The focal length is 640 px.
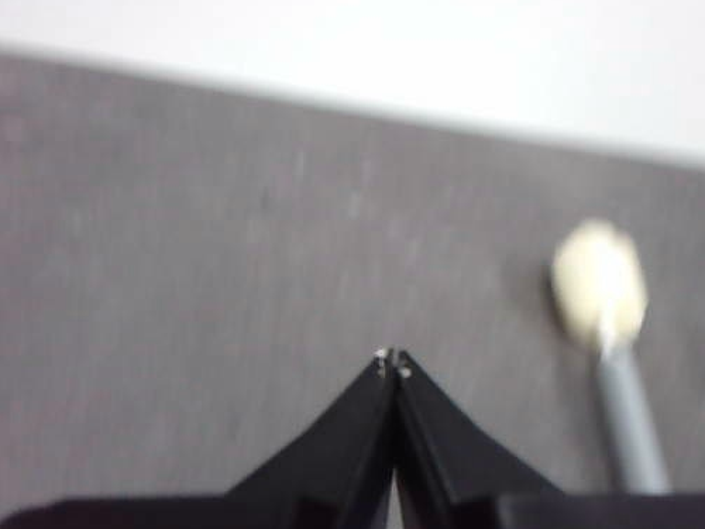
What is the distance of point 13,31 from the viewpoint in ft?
2.29

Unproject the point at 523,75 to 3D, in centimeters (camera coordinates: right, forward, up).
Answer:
(20.4, 74.8, 22.6)

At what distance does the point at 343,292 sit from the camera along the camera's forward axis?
44.7 centimetres

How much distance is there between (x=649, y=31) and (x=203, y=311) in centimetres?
62.7

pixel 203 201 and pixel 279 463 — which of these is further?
pixel 203 201

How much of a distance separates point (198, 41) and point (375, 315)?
438 mm

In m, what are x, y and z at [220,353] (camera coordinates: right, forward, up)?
(-0.074, 0.370, -0.050)

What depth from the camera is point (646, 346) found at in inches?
18.09

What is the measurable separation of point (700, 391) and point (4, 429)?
40.7 cm

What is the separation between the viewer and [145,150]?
1.924ft

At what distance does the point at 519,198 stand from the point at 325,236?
0.25m

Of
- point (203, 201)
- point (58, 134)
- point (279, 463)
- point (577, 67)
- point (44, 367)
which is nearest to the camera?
point (279, 463)

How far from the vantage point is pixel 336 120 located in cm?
75.8

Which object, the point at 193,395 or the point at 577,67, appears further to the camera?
the point at 577,67

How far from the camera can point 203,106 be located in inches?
27.97

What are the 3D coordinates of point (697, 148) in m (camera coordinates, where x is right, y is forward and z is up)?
(0.449, 0.807, 0.151)

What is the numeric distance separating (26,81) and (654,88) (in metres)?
0.71

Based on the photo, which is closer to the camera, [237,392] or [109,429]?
[109,429]

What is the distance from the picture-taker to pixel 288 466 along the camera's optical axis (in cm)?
8.7

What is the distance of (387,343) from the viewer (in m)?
0.41

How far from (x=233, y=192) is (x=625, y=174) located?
0.51 metres

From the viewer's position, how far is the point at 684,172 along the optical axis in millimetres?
820

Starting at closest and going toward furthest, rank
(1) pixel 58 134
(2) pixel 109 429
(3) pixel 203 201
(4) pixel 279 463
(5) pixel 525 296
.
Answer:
(4) pixel 279 463, (2) pixel 109 429, (5) pixel 525 296, (3) pixel 203 201, (1) pixel 58 134
